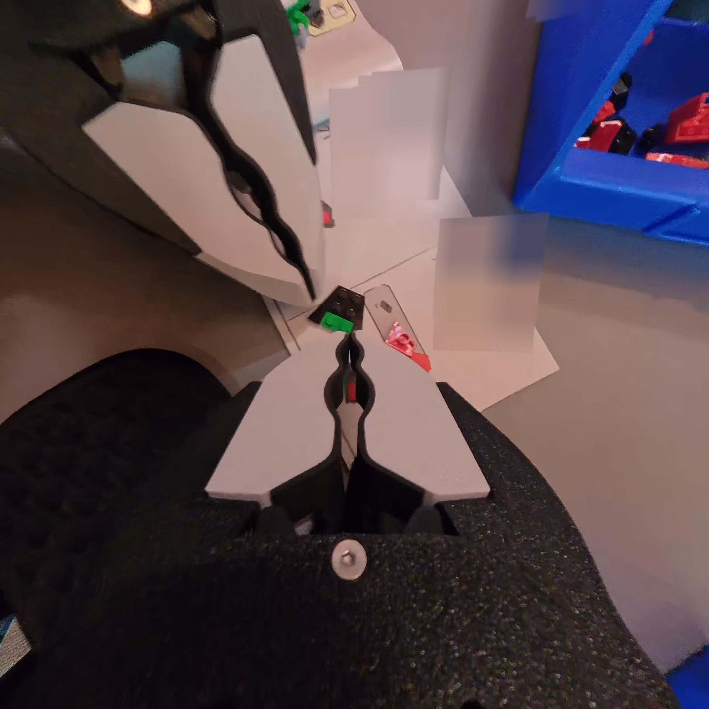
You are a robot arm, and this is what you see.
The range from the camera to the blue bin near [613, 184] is 12.1 cm.
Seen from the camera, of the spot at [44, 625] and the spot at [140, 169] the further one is the spot at [44, 625].
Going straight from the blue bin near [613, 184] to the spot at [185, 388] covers 20.8 cm.
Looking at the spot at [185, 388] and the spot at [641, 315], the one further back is the spot at [641, 315].
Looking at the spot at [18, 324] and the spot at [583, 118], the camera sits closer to the spot at [583, 118].
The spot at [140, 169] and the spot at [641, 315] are 24.3 cm apart.
